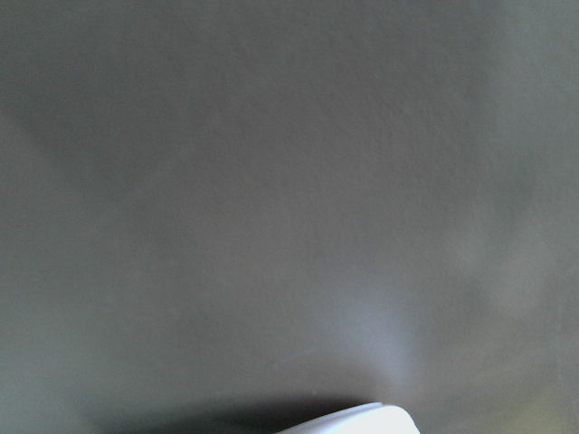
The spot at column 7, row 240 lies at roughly 7.0 cm from the camera.
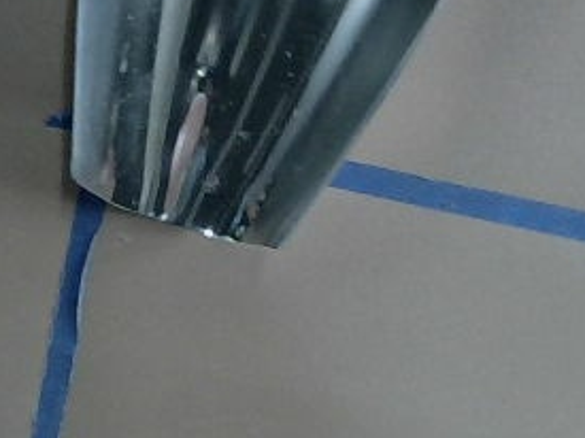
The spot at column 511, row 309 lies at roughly 33.8 cm from the camera.
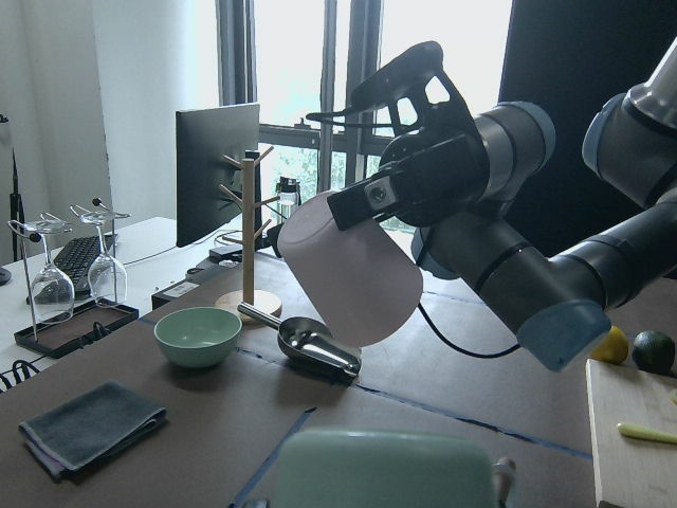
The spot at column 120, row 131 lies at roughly 242.4 cm from the camera.
